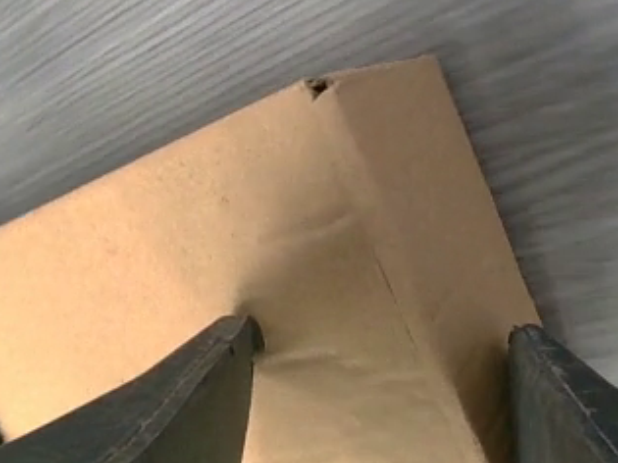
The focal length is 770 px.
1. If I'm looking through this camera, how far away is the point at (528, 295)? Report lengths in centimetres.
17 centimeters
2. Is the camera more than 34 centimeters away from the point at (491, 322)? True or false?
false
3. I wonder if the point at (93, 269) is further away from the camera than the point at (159, 389). True or false?
true
4. Give the 3D distance separating the point at (395, 365) and the point at (6, 348). Report lengths in centimetres.
10 centimeters
5. I want to know how far the point at (6, 348) is from the camera. Report lengths in centimetres.
18 centimeters
6. distance camera the point at (181, 387)
Report lengths in centimetres.
11 centimeters
